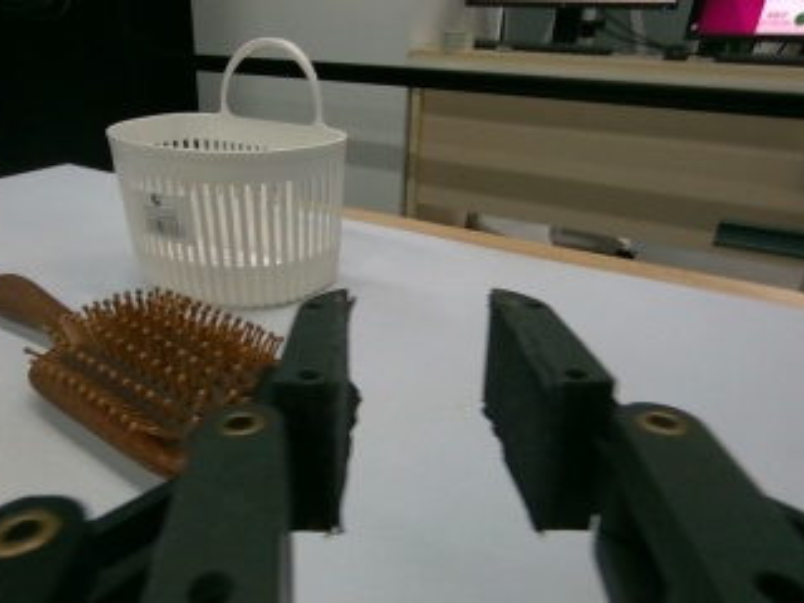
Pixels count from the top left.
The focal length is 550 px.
Input: Seen from the wrist camera, is moving the basket located at column 232, row 182 toward the handle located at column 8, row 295 a move to the right or to the left?
A. left B. right
Output: A. left
Input: The handle is where the hairbrush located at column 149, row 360 has to end up. Which way does it move, left or right?
A. right B. left
Output: B. left
Input: Is the basket located at column 232, row 182 wider than 310 mm across?
A. Yes B. No
Output: B. No
Input: Direction in the image for moving the basket located at column 232, row 182 to the hairbrush? Pick up or down.
A. down B. up
Output: A. down
